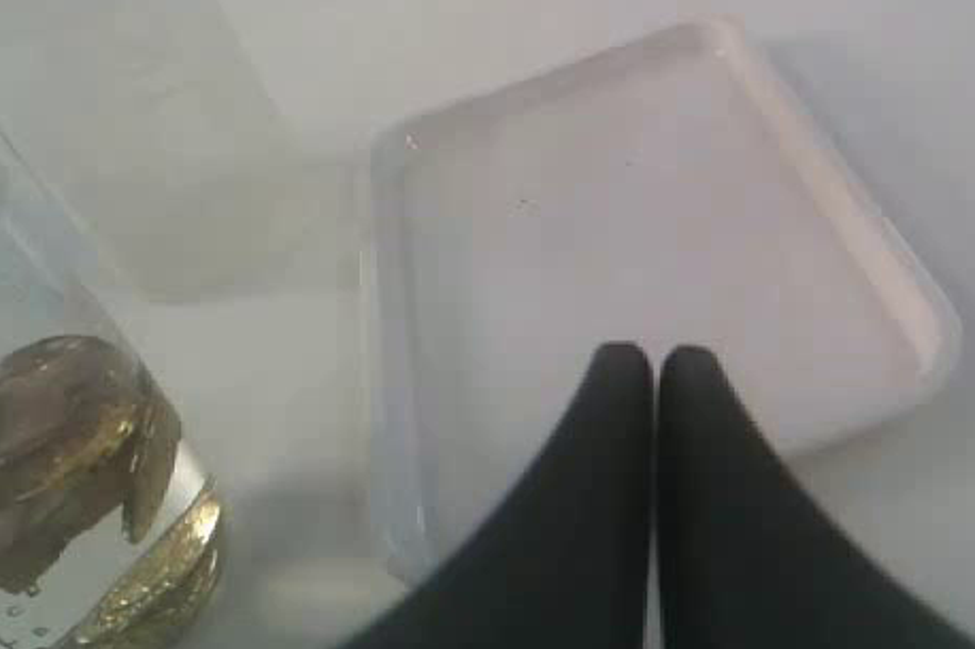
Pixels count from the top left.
sideways and vertical correction to aim the gripper at the measuring cup at pixel x=58, y=516 (centimeters)? left: 14.8 centimeters, then down: 10.3 centimeters
Find the depth of the measuring cup at pixel x=58, y=516. I need it in centimeters. 27.0 centimeters
